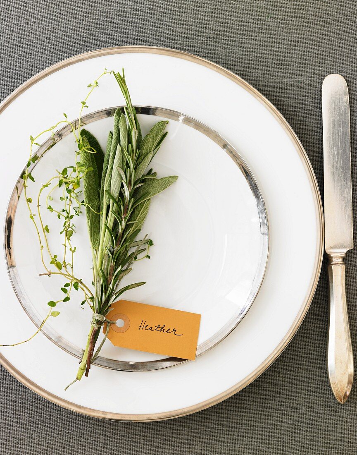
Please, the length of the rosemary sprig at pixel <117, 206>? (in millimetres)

212mm

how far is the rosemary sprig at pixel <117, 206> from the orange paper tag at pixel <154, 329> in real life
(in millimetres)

95mm

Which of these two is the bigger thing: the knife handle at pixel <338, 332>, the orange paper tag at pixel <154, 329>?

the knife handle

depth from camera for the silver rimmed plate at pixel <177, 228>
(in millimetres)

353mm

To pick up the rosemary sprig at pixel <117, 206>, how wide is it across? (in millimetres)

43mm

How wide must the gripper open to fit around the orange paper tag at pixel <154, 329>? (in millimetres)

33mm

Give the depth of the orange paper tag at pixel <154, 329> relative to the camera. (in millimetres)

342mm

